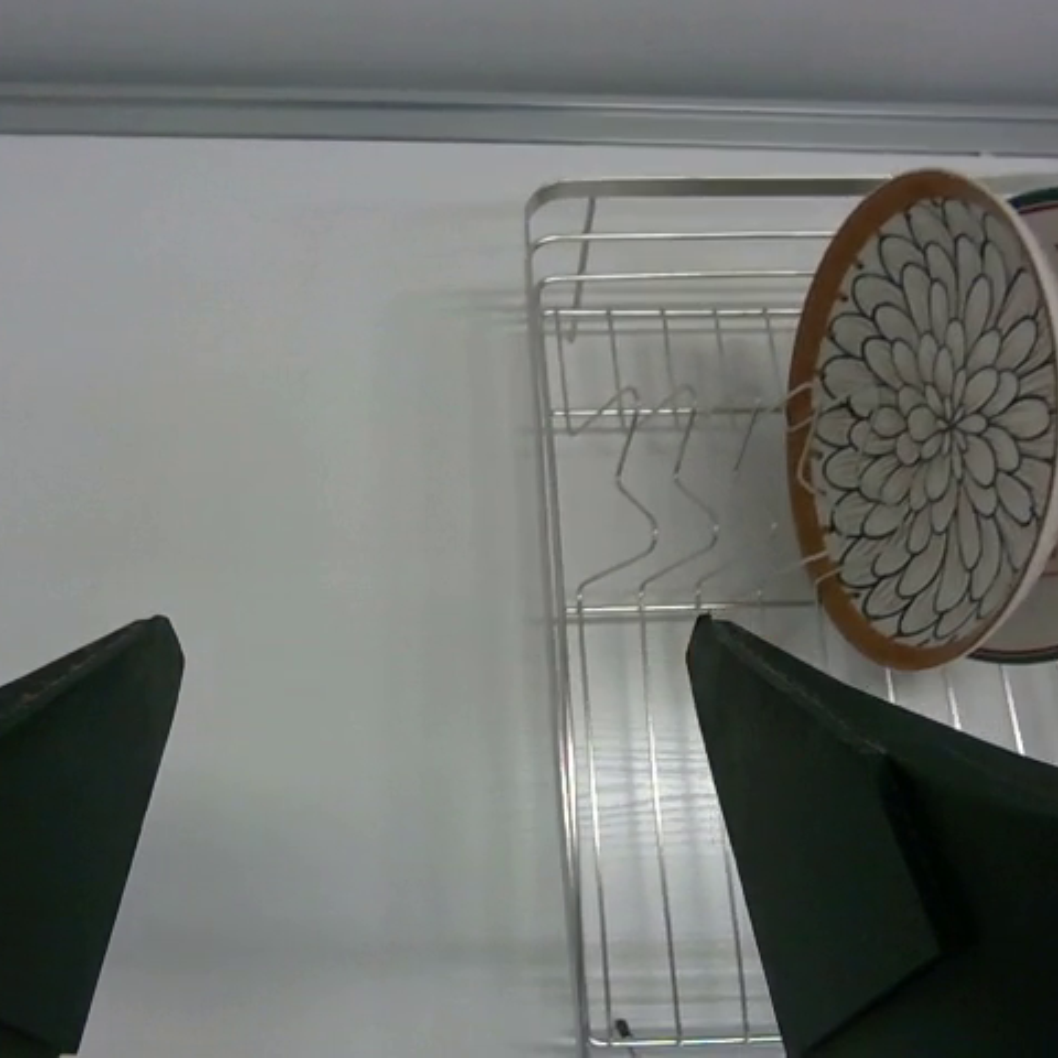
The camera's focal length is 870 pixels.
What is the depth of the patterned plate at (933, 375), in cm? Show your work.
Real size ≈ 19.5 cm
Edge pixels: (934, 173), (934, 664)
Size in the image = 664 − 173 = 491 px
Depth = focal length × real size ÷ size in the image = 870 × 19.5 ÷ 491 = 34.6 cm
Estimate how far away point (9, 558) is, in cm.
45.3
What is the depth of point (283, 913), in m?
0.403
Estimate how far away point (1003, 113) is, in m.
0.583
